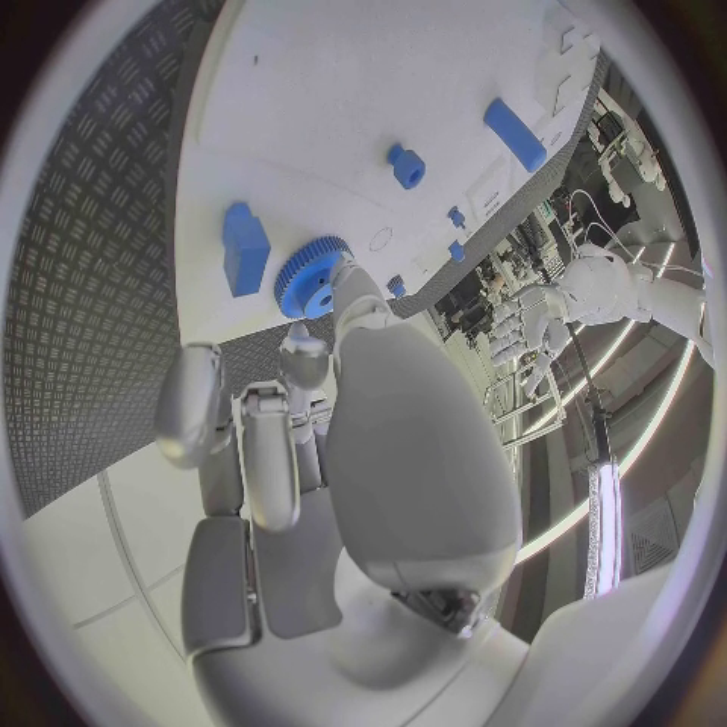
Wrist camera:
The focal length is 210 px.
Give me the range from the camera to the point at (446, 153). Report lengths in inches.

4.1

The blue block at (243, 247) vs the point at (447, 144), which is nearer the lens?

blue block at (243, 247)

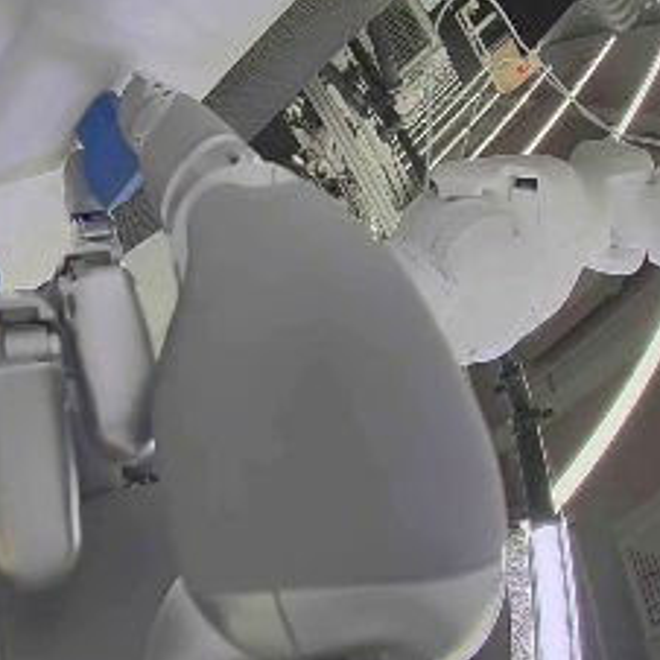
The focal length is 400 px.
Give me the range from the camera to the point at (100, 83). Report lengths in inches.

4.0

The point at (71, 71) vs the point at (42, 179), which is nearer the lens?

point at (71, 71)

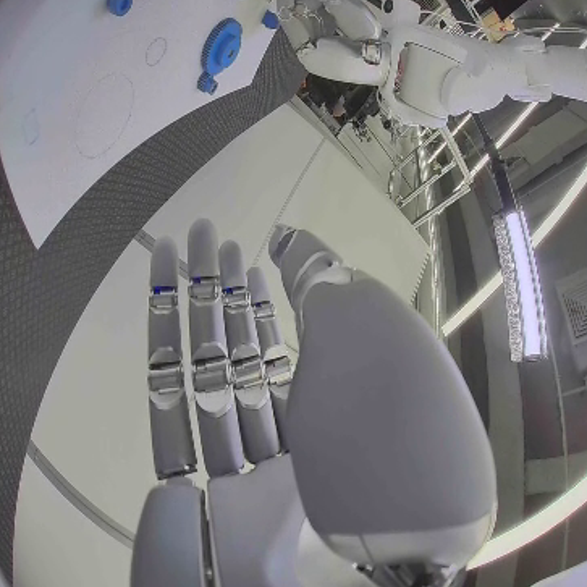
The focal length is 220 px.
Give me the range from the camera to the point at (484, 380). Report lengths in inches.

69.5

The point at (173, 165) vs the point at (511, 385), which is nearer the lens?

point at (173, 165)

